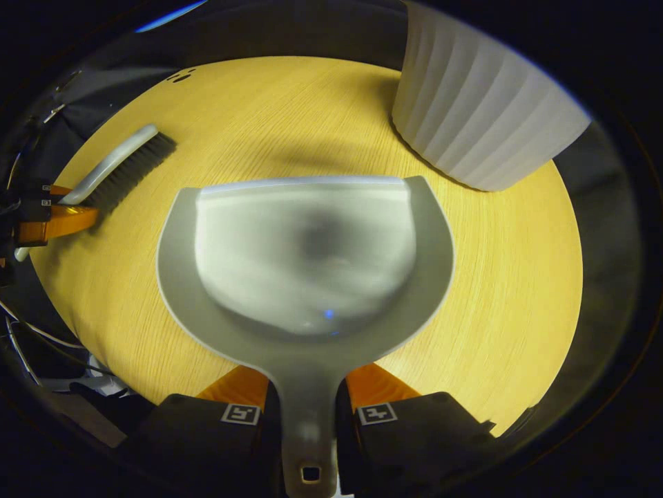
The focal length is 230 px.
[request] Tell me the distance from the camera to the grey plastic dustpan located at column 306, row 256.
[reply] Roughly 16.5cm from the viewpoint.
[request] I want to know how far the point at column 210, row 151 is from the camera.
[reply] It's about 19.2cm away.
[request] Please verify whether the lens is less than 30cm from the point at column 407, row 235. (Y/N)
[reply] Y.
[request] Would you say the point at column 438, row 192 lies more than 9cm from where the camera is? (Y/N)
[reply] Y.
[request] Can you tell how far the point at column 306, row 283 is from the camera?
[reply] It's roughly 16.0cm from the lens.
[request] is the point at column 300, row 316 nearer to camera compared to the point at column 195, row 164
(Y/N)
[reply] Y.
